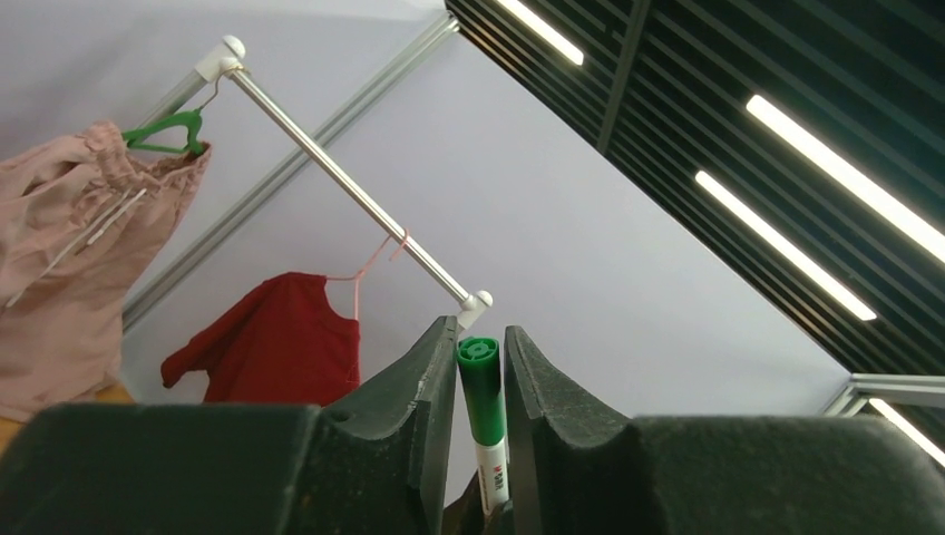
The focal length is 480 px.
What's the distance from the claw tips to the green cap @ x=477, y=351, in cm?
Around 1.4 centimetres to the green cap @ x=477, y=351.
